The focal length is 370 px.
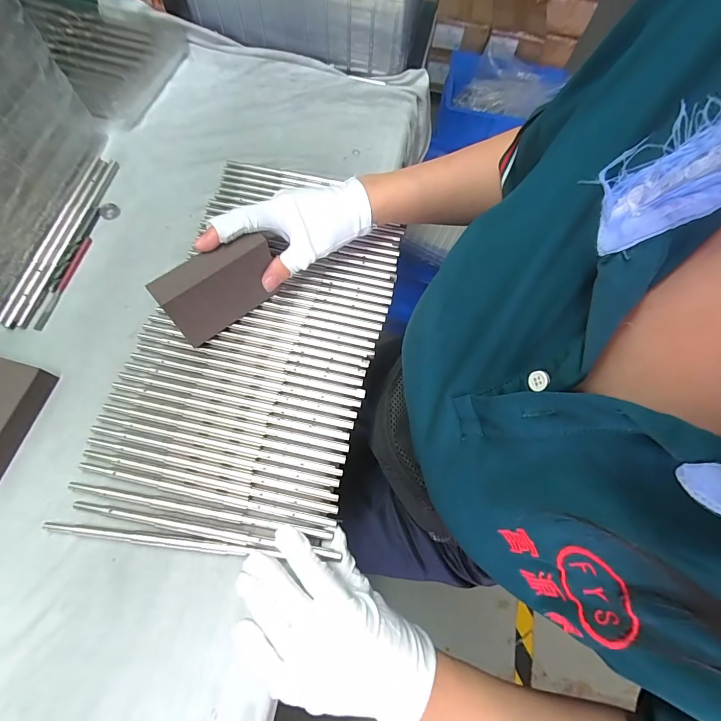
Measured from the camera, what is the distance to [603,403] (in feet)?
0.508

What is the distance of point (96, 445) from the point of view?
0.313 metres

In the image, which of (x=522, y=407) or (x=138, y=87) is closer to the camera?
(x=522, y=407)

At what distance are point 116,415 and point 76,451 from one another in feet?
0.128

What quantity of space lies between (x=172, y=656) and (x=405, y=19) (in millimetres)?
651

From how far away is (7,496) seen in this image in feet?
0.970

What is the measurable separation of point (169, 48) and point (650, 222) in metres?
0.613

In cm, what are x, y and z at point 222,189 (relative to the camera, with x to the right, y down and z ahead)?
(-15.4, -19.2, 42.0)

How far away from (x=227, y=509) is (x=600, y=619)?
250 millimetres

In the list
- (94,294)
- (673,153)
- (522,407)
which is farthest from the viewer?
(94,294)

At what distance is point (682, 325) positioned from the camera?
0.146m

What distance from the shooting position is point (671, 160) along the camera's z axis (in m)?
0.130

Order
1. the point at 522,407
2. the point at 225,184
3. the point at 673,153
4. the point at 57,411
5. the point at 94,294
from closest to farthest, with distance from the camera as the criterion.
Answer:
1. the point at 673,153
2. the point at 522,407
3. the point at 57,411
4. the point at 94,294
5. the point at 225,184

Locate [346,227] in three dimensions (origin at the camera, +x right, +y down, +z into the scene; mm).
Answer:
(-12, -118, 333)

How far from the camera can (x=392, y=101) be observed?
0.473 meters

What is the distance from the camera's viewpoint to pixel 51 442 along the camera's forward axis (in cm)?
31.2

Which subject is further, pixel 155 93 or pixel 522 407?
pixel 155 93

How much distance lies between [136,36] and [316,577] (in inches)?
25.65

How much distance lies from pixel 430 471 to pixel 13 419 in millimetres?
342

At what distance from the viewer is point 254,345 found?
0.349 meters

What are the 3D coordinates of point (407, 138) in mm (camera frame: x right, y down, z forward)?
(59, -278, 468)

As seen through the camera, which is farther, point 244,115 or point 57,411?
point 244,115

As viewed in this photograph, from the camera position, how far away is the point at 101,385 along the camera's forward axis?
1.092ft
